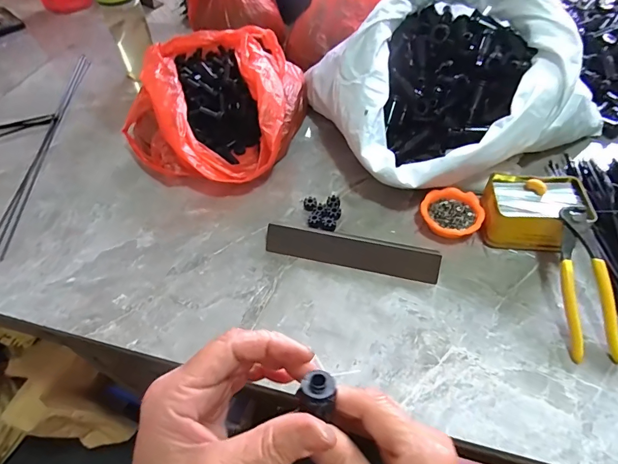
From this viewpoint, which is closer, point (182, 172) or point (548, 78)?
point (548, 78)

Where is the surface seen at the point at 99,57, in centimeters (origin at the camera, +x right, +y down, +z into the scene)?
(-46.6, -38.7, 87.7)

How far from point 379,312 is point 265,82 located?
376 millimetres

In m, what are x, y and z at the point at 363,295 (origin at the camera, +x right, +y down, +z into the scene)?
(0.066, 0.076, 0.472)

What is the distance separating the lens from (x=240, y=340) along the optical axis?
8.40 inches

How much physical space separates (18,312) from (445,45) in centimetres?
69.7

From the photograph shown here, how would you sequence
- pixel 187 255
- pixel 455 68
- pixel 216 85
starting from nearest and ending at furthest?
pixel 187 255 → pixel 455 68 → pixel 216 85

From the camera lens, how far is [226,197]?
582mm

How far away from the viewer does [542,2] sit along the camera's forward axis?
1.821 ft

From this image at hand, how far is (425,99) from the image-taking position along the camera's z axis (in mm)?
579

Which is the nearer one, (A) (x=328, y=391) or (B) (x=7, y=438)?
(A) (x=328, y=391)

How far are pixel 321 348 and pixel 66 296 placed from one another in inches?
12.75

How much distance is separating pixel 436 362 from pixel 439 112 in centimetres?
34.6

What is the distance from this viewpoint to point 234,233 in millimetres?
540

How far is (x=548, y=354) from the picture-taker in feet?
1.37

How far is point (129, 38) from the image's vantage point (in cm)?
76.0

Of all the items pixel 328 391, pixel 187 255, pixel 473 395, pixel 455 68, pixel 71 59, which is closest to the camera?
pixel 328 391

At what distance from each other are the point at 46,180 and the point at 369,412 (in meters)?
0.63

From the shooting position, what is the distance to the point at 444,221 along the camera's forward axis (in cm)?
53.0

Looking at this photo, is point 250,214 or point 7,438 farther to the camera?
point 7,438

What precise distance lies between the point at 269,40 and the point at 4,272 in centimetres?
53.1

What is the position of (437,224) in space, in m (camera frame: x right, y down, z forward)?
(0.166, -0.010, 0.510)

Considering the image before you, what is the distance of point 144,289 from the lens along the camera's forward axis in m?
0.49
